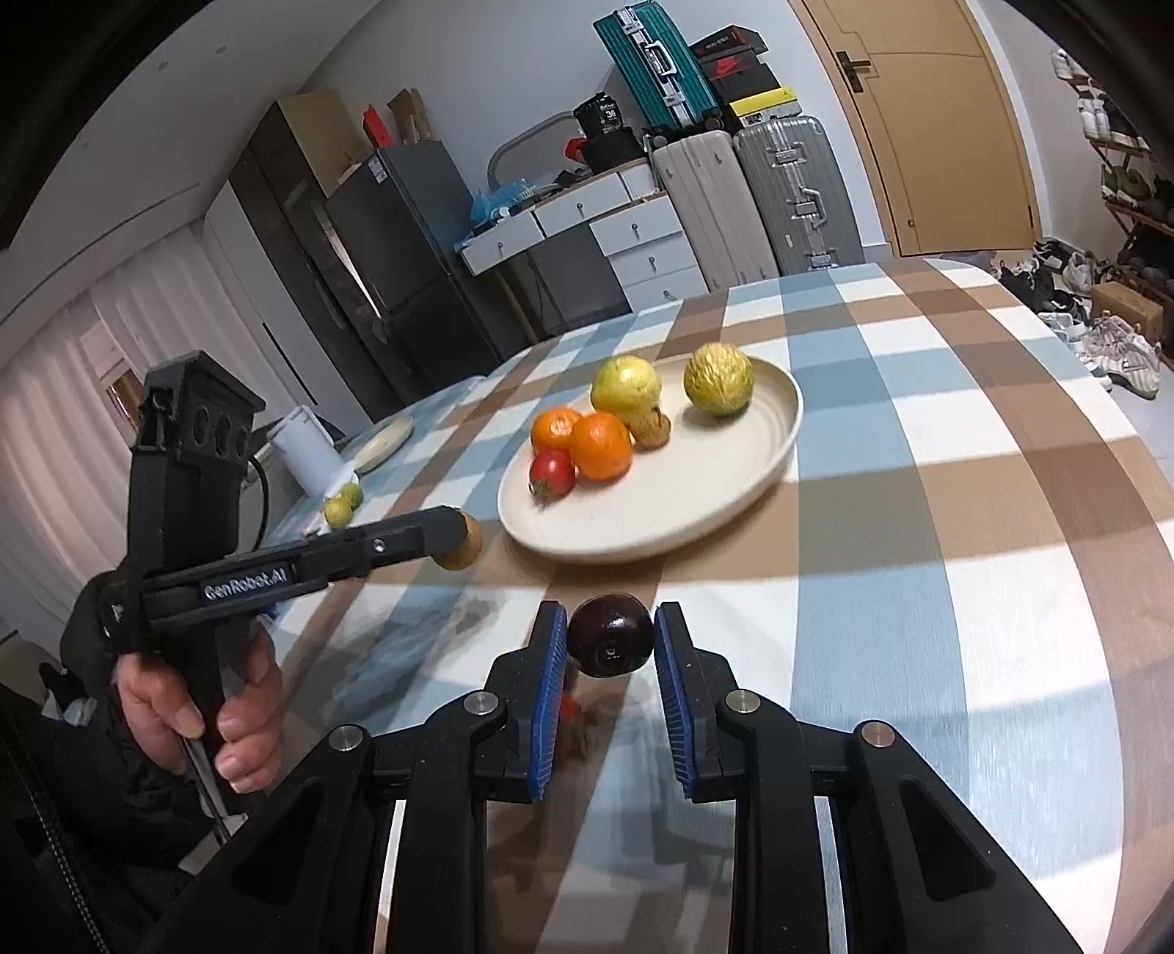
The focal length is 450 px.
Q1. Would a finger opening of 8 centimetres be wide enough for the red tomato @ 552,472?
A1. Yes.

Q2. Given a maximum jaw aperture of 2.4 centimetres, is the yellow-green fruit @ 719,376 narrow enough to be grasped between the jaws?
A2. No.

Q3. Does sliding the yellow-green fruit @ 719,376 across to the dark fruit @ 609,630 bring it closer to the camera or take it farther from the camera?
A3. Closer.

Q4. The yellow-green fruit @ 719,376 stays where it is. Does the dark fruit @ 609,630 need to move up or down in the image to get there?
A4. Up.

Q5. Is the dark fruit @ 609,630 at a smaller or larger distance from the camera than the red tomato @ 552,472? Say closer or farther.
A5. Closer.

